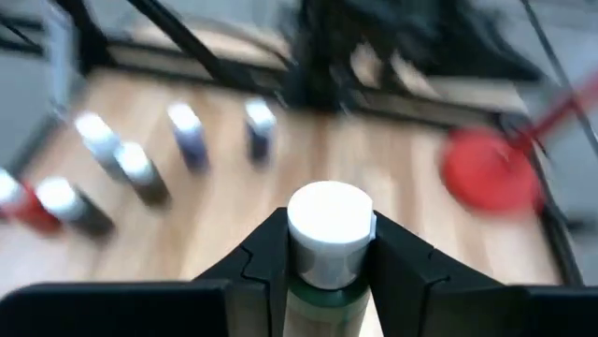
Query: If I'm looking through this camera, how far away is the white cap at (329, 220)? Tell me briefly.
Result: The camera is 3.5 inches from the white cap at (329, 220).
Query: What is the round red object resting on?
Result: The round red object is on the wooden surface.
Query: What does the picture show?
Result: A black gripper holds a white-topped object above a blurry wooden surface with several small white-topped items and a round red object on it.
